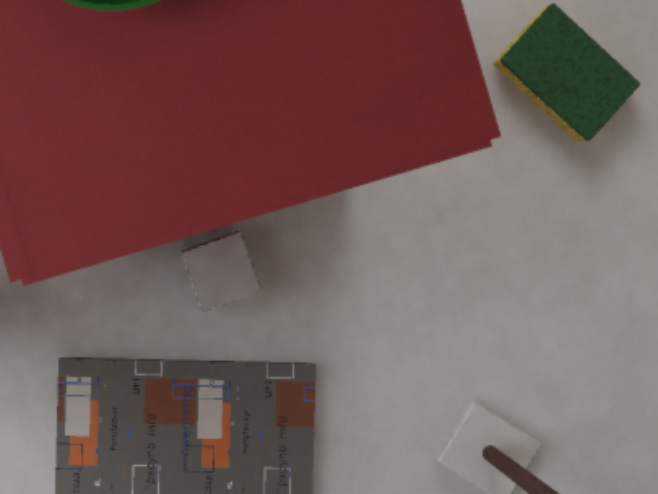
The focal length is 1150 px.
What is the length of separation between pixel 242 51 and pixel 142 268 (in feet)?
1.750

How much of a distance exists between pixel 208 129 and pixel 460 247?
57.7cm

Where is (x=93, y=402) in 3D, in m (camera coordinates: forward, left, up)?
(1.061, 0.220, -0.146)

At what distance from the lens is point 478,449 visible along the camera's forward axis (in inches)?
43.55

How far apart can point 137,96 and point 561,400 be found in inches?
26.97

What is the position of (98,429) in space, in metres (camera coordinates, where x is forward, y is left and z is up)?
(1.062, 0.216, -0.171)

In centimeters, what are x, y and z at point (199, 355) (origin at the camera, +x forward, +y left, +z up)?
(108.4, 12.3, -10.3)

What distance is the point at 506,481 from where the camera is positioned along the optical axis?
1.111m

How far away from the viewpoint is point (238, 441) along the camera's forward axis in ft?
3.543

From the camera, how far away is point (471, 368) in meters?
1.119

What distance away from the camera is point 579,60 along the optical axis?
3.586 feet

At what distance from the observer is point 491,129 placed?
0.590m

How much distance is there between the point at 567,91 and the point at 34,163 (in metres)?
0.655

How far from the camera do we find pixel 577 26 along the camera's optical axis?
1092 millimetres

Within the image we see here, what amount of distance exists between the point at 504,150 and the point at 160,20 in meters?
0.606

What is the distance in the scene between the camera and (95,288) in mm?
1070

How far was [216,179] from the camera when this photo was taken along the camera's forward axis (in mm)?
573
